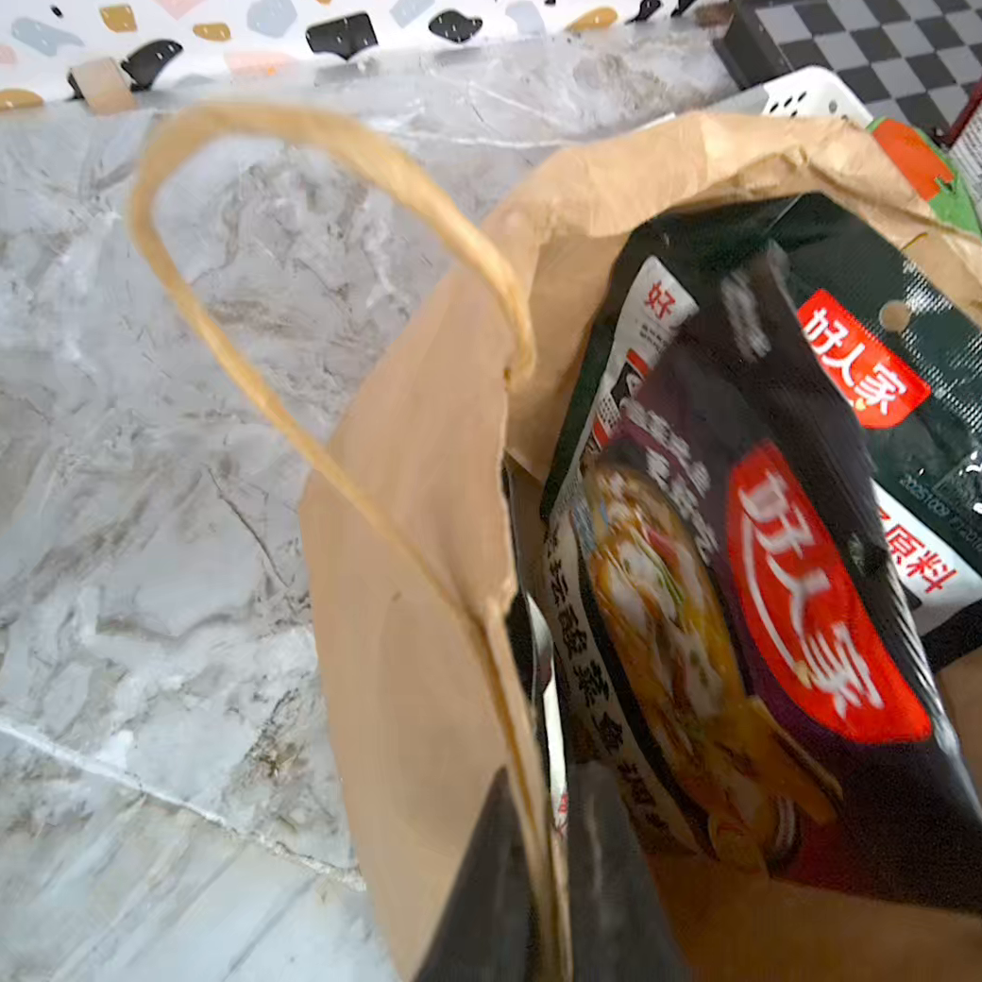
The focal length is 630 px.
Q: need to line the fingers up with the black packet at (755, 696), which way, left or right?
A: Right
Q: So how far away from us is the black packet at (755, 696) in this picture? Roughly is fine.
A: Approximately 18 cm
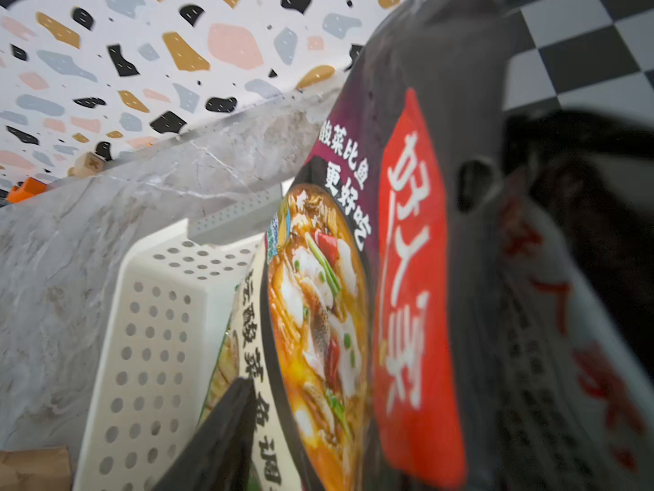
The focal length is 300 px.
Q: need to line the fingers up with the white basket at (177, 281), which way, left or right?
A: Left
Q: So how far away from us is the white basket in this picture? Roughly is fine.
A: Approximately 26 cm
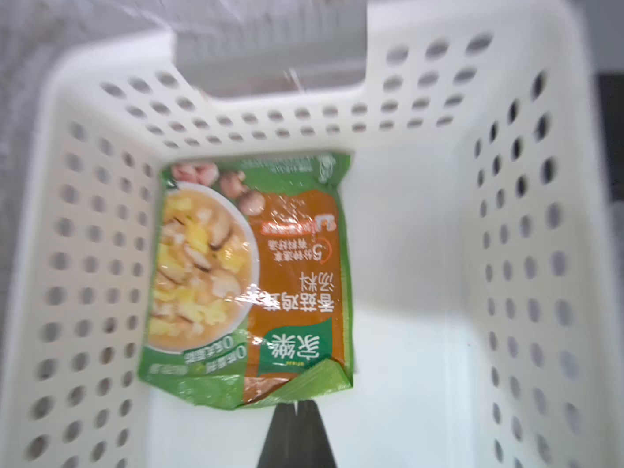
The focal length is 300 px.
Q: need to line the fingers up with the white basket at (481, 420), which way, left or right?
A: Right
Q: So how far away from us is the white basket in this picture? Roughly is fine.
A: Approximately 15 cm
